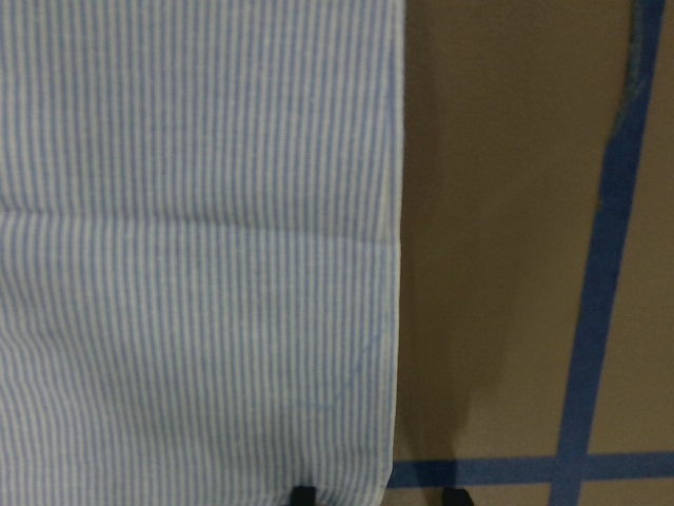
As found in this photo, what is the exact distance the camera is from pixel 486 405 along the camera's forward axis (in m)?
0.147

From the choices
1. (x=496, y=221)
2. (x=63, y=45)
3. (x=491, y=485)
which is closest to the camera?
(x=63, y=45)

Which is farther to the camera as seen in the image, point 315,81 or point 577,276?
point 577,276

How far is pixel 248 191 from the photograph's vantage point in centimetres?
12.1

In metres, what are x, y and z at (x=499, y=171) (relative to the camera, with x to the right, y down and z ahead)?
(0.042, -0.021, 0.128)

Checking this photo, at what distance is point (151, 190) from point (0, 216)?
3.8cm

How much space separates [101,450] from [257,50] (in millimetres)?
118

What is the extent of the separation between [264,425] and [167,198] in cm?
6.8

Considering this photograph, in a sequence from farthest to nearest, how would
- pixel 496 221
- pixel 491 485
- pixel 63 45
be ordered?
1. pixel 491 485
2. pixel 496 221
3. pixel 63 45

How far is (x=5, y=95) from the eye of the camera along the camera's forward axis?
113 mm

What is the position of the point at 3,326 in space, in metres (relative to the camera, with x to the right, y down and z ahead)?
(-0.087, 0.020, 0.127)

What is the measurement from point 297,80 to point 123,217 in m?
0.055

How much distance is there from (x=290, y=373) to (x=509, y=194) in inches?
3.02

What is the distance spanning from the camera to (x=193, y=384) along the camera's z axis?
13.4 cm

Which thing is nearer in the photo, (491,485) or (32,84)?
(32,84)

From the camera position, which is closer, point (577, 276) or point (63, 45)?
point (63, 45)

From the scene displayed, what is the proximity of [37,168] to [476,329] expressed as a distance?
122mm

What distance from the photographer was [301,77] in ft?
0.382

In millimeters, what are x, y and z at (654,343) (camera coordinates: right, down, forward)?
(94, 27, 145)

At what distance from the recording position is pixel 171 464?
0.141 meters

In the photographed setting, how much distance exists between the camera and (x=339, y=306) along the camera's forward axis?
0.430 ft

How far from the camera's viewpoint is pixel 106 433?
13.8cm

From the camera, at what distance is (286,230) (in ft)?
0.413
